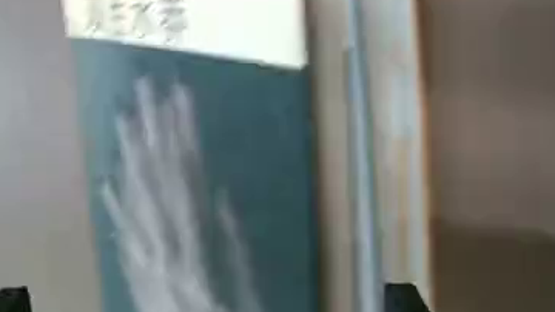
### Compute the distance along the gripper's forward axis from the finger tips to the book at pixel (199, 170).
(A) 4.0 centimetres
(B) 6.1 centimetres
(B)

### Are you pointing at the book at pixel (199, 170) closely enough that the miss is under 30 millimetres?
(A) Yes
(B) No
(A)

